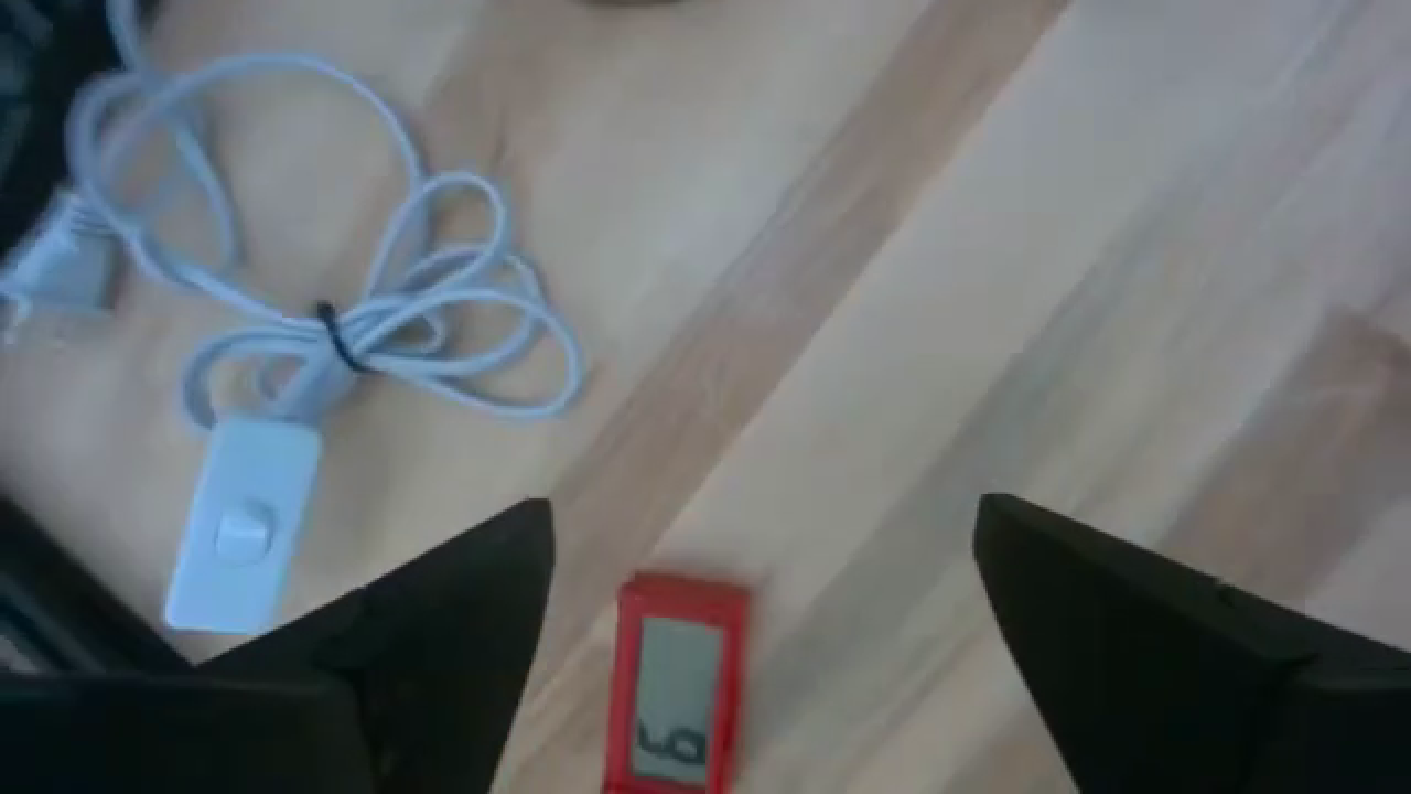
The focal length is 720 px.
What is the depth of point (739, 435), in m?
0.200
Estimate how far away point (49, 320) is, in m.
0.235
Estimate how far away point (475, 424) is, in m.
0.216
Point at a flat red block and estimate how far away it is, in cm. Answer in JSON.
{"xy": [671, 689], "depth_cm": 19.6}
